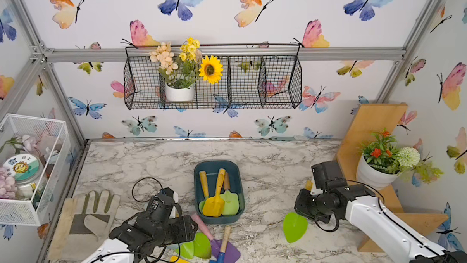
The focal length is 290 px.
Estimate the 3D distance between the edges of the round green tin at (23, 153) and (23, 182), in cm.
7.5
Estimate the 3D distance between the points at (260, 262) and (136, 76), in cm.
72.9
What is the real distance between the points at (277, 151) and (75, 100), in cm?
81.5
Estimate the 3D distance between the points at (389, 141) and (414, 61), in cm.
29.6
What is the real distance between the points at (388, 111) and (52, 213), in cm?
120.0
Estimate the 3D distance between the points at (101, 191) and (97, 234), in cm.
17.0
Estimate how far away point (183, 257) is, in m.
0.911
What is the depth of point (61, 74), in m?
1.033
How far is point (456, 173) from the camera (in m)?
0.777
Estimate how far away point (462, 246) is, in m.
0.768
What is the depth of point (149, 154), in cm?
119.5
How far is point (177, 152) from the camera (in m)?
1.197
